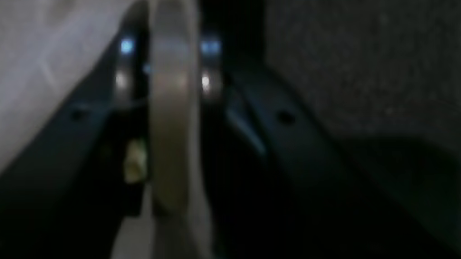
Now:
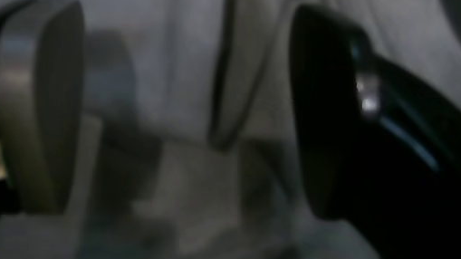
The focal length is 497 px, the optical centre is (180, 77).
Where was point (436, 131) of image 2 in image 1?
on the gripper
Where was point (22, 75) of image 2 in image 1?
moved
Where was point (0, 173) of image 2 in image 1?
on the gripper
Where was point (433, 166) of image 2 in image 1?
on the gripper
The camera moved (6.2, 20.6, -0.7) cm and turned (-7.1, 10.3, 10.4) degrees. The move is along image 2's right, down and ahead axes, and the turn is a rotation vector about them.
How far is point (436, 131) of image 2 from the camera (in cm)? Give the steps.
In image 1: it moves with the camera, so can't triangulate
Depth by eye ≈ 7.0 cm
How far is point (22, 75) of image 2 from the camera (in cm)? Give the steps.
In image 1: it moved, so can't triangulate
Depth by eye ≈ 8.0 cm
